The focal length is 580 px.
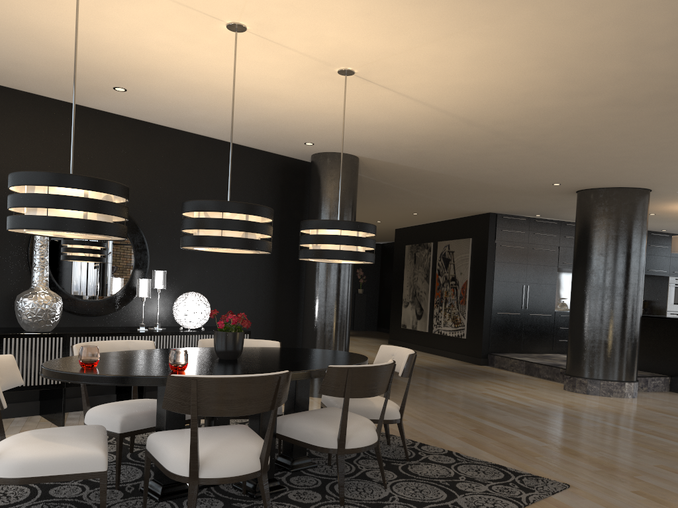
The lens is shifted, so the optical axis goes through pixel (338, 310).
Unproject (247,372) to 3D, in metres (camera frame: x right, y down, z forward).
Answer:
(-0.47, 0.32, 3.00)

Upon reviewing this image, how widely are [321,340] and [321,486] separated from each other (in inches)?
120

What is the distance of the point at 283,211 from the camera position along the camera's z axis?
22.2 feet

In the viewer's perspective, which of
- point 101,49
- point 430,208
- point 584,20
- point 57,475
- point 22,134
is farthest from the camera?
point 430,208

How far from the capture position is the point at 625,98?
4299mm

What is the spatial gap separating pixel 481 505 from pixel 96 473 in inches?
82.0

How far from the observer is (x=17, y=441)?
2747 mm

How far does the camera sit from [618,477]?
4.12 meters

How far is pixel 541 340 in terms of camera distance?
10.9 m

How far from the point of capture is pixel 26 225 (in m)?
2.61

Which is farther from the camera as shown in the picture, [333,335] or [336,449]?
[333,335]

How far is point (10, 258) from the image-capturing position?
15.9ft

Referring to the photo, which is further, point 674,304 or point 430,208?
point 674,304

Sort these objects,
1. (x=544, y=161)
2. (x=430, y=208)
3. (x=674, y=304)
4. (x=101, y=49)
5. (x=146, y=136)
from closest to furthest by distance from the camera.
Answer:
(x=101, y=49) < (x=146, y=136) < (x=544, y=161) < (x=430, y=208) < (x=674, y=304)

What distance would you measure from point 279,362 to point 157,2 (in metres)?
2.11

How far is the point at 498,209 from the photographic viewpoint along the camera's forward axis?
9.98 metres

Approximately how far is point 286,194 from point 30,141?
2.73m

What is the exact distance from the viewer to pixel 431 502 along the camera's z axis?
339 cm

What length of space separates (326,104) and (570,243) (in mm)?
7674

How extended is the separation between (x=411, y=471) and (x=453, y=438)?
3.83 ft

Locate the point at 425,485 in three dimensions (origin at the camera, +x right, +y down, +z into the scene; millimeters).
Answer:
(544, 1104, 3681)

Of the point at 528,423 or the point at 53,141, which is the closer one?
the point at 53,141

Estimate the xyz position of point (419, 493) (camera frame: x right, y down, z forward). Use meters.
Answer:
(0.49, 1.11, 3.53)
